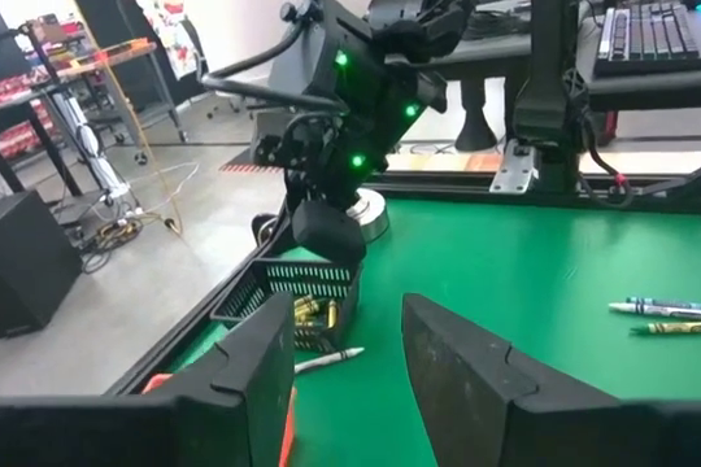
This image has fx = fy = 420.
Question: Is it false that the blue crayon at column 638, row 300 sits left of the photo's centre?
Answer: Yes

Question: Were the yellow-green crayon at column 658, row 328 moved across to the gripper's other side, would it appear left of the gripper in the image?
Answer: Yes

